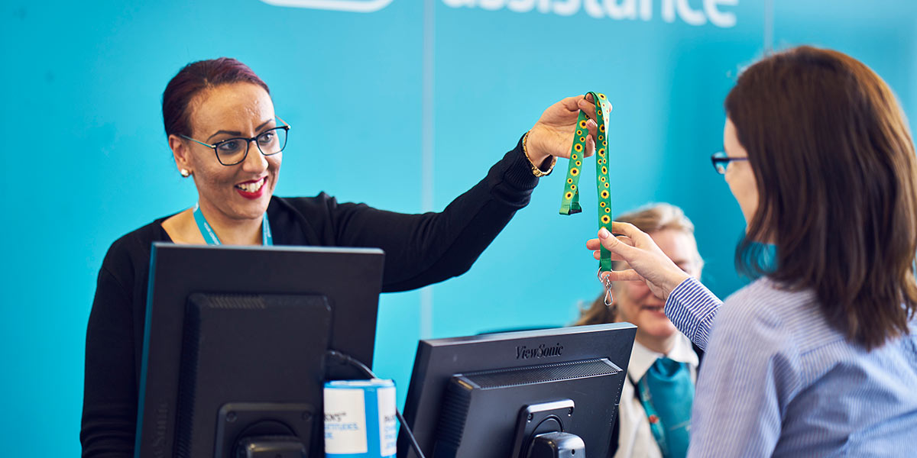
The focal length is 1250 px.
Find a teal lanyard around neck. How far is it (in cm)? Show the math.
Position in the image: (216, 240)
Edge pixels: (197, 225), (272, 237)
Apparent size = sqrt((272 - 197)**2 + (237 - 225)**2) = 76 px
Actual size ~ 13.2 cm
Distance = focal length * actual size / apparent size = 1250 * 13.2 / 76 = 217.1 cm
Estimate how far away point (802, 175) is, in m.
1.555
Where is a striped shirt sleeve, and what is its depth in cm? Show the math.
Position in the image: (692, 311)
Edge pixels: (685, 280), (703, 349)
Apparent size = sqrt((703 - 685)**2 + (349 - 280)**2) = 71 px
Actual size ~ 11.1 cm
Distance = focal length * actual size / apparent size = 1250 * 11.1 / 71 = 195.4 cm
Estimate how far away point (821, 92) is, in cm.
157.1
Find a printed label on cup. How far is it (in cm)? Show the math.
Position in the image: (345, 421)
Edge pixels: (343, 389), (347, 453)
Apparent size = sqrt((347 - 343)**2 + (453 - 389)**2) = 64 px
Actual size ~ 8.1 cm
Distance = focal length * actual size / apparent size = 1250 * 8.1 / 64 = 158.2 cm
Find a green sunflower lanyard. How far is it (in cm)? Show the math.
Position in the image: (601, 177)
Edge pixels: (588, 92), (606, 305)
Apparent size = sqrt((606 - 588)**2 + (305 - 92)**2) = 214 px
Actual size ~ 34.8 cm
Distance = focal length * actual size / apparent size = 1250 * 34.8 / 214 = 203.3 cm
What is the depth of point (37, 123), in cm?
284.5
